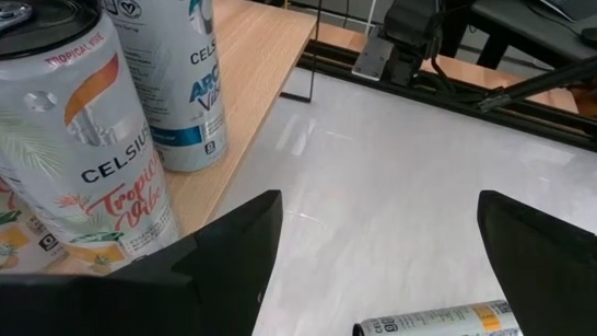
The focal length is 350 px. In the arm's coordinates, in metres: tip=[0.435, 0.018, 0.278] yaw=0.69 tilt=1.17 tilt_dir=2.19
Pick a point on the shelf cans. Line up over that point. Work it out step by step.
Shelf cans: pixel (74, 129)
Going straight down, the gripper lands: below the picture
Gap right in the picture ≈ -0.108 m
Gap up in the picture ≈ 0.027 m
Picture right, in the arm's axes = (cos(yaw), sin(yaw)) = (cos(0.69), sin(0.69)) = (0.771, 0.637)
Picture up, in the arm's axes = (-sin(yaw), cos(yaw)) = (-0.637, 0.771)
Move = gap right * picture right + gap up * picture up = -0.108 * (0.771, 0.637) + 0.027 * (-0.637, 0.771) = (-0.100, -0.048) m
New position = tip + move = (0.435, 0.018) + (-0.100, -0.048) = (0.335, -0.030) m
Distance to move = sqrt((-0.100)^2 + (-0.048)^2) = 0.111 m
Lined up before the move (within 0.02 m)? 0.111 >= 0.02, so no
